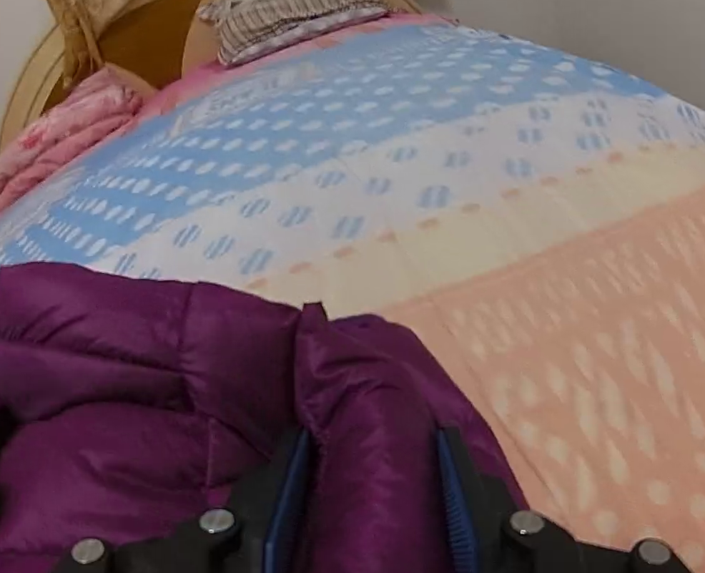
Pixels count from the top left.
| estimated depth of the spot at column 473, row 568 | 6.2 centimeters |
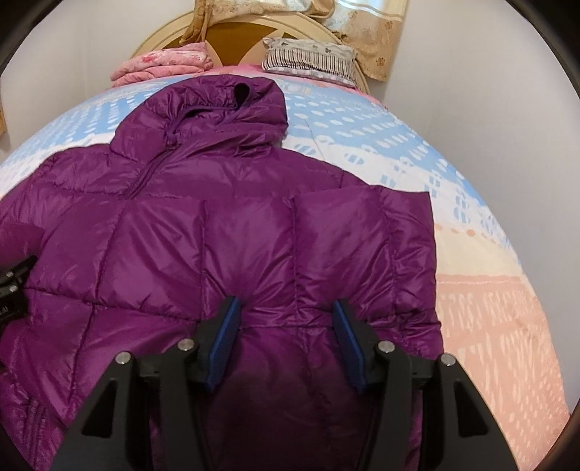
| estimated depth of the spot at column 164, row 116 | 24.6 centimeters |
